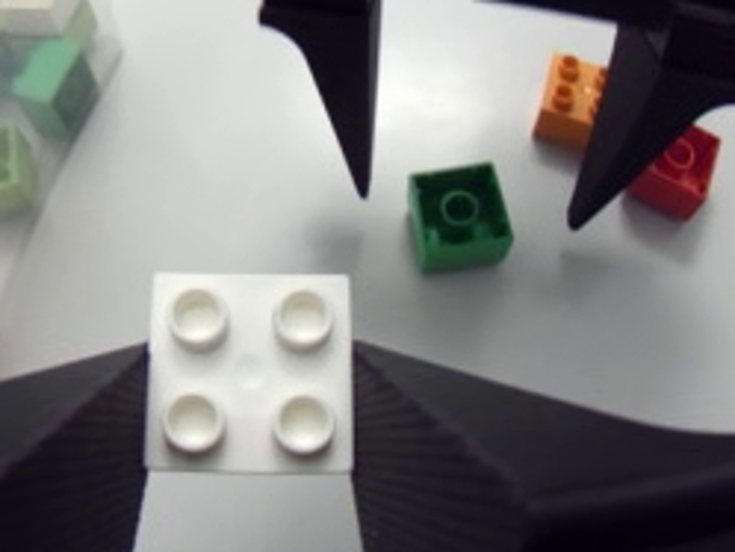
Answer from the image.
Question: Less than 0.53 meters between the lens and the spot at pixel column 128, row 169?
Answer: Yes.

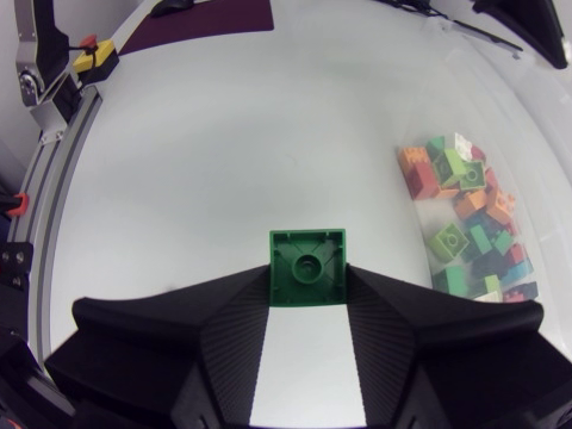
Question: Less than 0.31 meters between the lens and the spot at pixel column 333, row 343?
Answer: Yes.

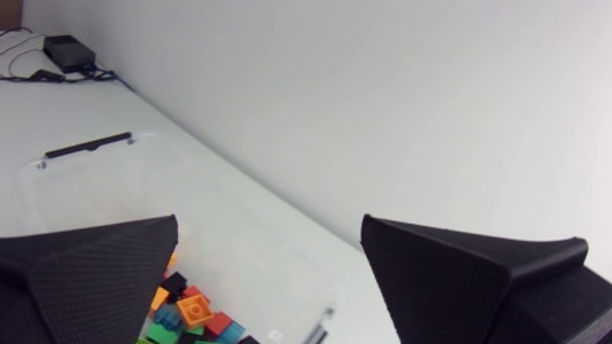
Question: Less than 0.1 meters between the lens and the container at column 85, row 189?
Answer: No.

